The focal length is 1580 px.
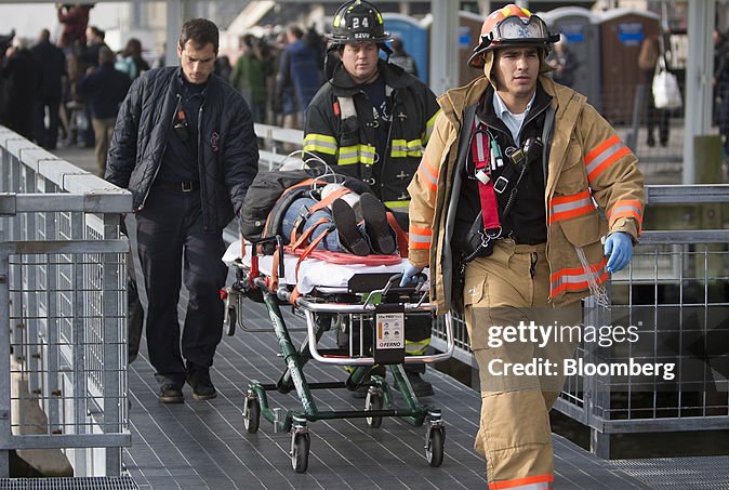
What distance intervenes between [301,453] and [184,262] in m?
1.87

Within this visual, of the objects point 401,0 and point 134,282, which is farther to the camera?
point 401,0

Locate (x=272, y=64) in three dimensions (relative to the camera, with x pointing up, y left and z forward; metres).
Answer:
(3.43, 1.76, 30.05)

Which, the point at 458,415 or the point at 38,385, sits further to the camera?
the point at 38,385

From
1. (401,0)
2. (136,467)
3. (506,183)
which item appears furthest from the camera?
(401,0)

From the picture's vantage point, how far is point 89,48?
2558cm

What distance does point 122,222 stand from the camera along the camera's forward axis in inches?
305

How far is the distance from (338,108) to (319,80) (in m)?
16.1

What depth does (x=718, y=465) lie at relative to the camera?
7452mm

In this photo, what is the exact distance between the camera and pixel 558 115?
608cm

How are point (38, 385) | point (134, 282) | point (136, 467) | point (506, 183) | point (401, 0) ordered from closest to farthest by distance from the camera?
point (506, 183)
point (136, 467)
point (134, 282)
point (38, 385)
point (401, 0)

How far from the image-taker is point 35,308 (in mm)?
9277

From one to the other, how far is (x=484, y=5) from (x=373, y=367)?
31175mm

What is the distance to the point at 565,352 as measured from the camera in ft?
20.7

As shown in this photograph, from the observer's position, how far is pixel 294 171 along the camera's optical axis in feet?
25.8

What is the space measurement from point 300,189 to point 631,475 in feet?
6.68

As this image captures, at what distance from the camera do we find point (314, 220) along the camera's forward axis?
7.29m

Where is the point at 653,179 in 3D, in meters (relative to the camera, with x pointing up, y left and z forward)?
(0.88, -3.85, 21.09)

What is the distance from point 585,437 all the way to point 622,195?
7.87 metres

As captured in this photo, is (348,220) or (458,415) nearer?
(348,220)

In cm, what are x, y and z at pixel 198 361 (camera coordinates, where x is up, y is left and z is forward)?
(-64, 91, 868)

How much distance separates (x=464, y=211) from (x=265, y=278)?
168cm

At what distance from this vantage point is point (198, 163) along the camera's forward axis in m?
8.32
